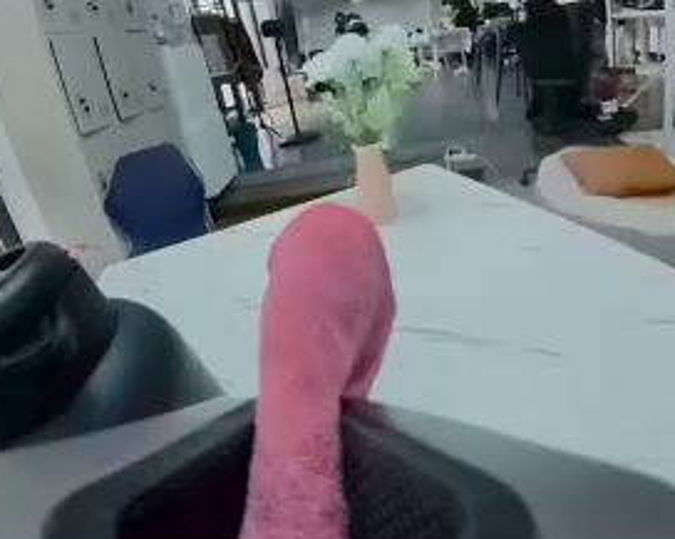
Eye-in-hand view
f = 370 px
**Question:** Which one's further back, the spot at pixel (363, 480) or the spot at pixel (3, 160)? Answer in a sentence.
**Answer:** Of the spot at pixel (363, 480) and the spot at pixel (3, 160), the one with the larger depth is the spot at pixel (3, 160).

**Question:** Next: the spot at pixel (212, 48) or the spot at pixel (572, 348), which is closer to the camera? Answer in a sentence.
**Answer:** Looking at the spot at pixel (212, 48) and the spot at pixel (572, 348), what sits nearer the lens is the spot at pixel (572, 348).

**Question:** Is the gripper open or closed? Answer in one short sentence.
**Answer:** The gripper is closed on something soft.

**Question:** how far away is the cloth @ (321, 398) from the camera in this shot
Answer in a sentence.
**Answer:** The cloth @ (321, 398) is at a depth of 9.2 cm.

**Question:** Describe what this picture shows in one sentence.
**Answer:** A soft, fuzzy pink item is held up in front of a white marble-patterned table with a vase of pale flowers on it, in a room with lockers and chairs.

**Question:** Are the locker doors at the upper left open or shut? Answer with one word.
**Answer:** Shut

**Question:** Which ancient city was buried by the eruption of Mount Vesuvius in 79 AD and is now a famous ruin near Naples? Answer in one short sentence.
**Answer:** The city was Pompeii.

